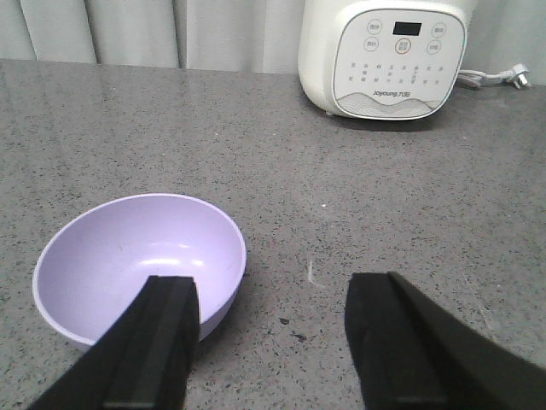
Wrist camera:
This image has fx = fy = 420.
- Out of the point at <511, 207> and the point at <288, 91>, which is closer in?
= point at <511, 207>
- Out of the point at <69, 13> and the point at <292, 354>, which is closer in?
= point at <292, 354>
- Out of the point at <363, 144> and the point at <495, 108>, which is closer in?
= point at <363, 144>
